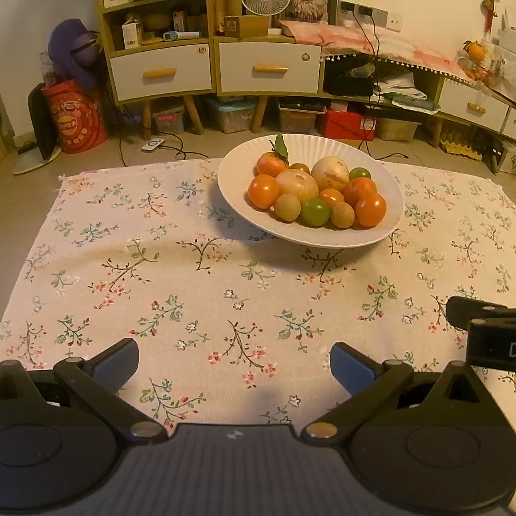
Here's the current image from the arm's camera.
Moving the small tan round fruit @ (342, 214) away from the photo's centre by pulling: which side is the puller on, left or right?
right
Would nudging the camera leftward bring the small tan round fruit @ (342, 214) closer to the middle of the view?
no
